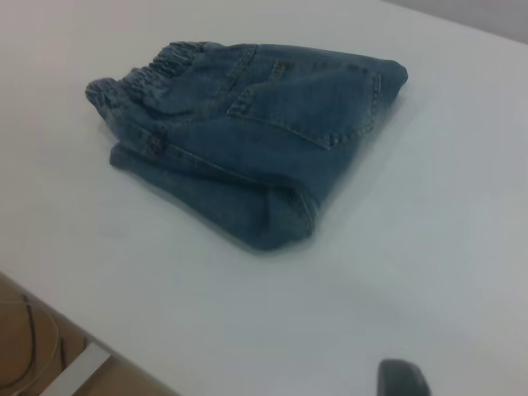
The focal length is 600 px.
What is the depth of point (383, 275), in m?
0.51
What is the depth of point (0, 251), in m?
0.55
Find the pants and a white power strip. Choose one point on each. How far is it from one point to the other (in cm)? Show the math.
Pants: at (267, 127), depth ≈ 56.5 cm
White power strip: at (66, 382), depth ≈ 142.5 cm
Gap in the image plane ≈ 66.5 cm
Depth gap = 142.5 - 56.5 = 86.0 cm
Straight-line distance = √(gap in the image plane² + depth gap²) = √(66.5² + 86.0²) = 108.7 cm
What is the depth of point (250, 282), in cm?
51.2
